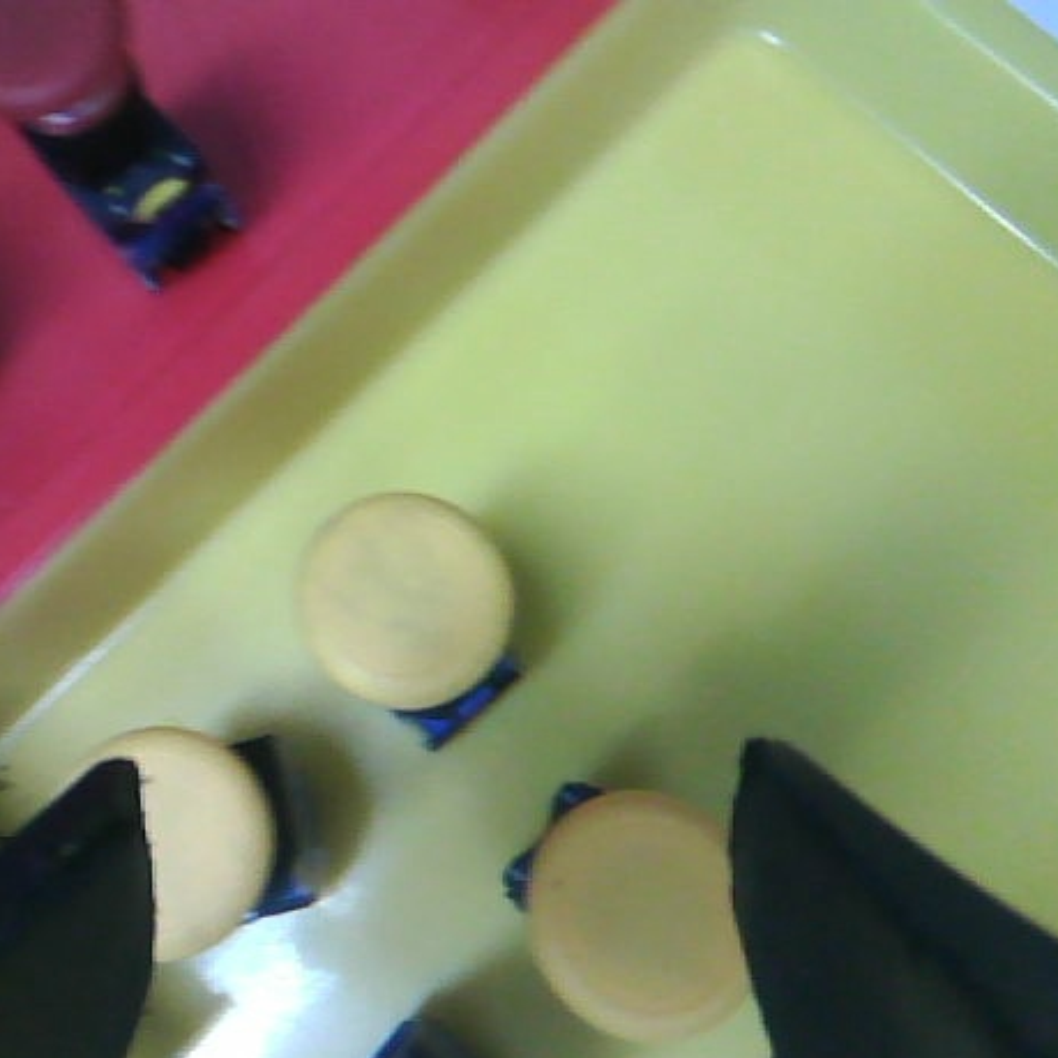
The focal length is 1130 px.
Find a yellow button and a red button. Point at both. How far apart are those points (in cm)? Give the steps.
Yellow button: at (406, 600), depth ≈ 19.5 cm
Red button: at (33, 58), depth ≈ 22.0 cm
Offset across the image ≈ 12.5 cm
Depth offset = 22.0 - 19.5 = 2.5 cm
Total distance = sqrt(offset across the image^2 + depth offset^2) = sqrt(12.5^2 + 2.5^2) = 12.7 cm
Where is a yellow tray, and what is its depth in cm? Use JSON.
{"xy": [780, 335], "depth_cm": 28.0}
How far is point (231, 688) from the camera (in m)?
0.269
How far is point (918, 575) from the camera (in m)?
0.264
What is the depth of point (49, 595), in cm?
25.3
